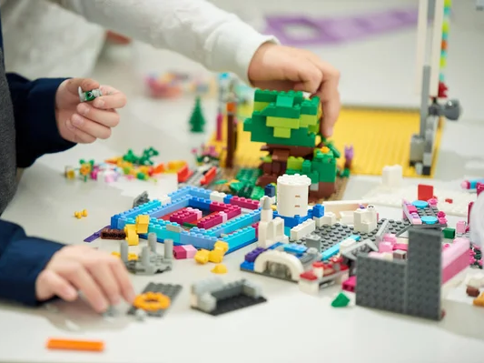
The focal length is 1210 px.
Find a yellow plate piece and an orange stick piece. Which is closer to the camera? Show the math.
Yellow plate piece: at (359, 134), depth ≈ 205.5 cm
Orange stick piece: at (74, 345), depth ≈ 123.8 cm
Compare the depths: 123.8 < 205.5
Closer to the camera: orange stick piece
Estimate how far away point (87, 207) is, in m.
1.642
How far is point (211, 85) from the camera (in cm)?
241.5
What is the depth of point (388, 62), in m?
2.526
